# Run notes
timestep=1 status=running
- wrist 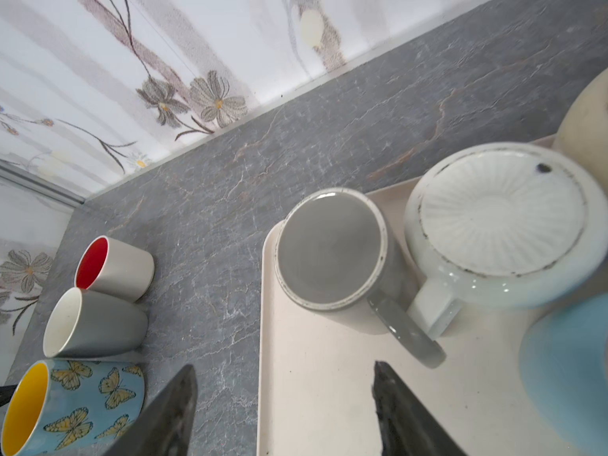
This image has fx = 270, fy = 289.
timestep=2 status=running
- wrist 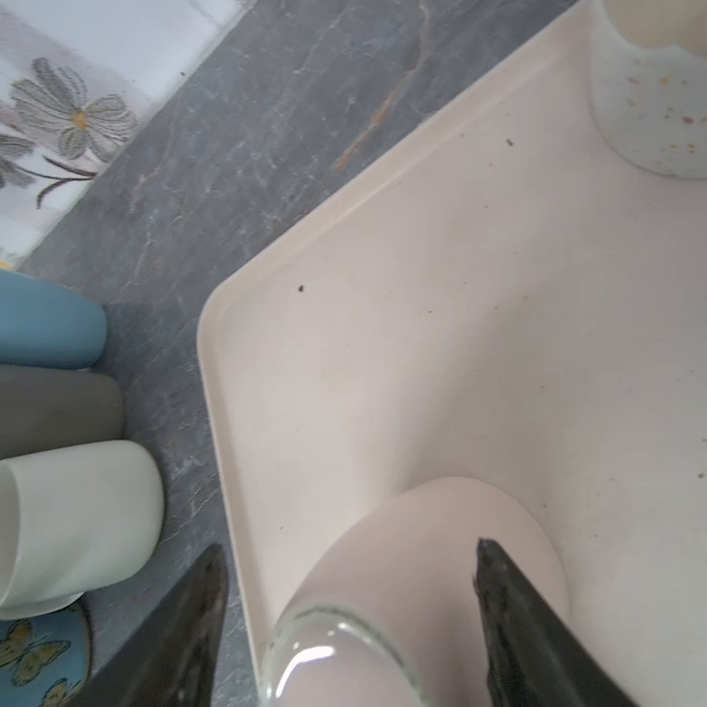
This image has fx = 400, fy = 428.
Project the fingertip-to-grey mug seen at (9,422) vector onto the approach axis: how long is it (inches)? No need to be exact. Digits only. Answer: 6
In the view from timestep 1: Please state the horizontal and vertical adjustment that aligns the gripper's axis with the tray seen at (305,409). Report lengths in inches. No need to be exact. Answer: right: 1; down: 6
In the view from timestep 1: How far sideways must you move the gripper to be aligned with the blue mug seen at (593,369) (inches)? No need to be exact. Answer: right: 5
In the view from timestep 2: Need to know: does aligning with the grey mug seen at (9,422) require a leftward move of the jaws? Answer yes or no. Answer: Yes
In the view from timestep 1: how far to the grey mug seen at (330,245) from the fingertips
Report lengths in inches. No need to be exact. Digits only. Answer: 3
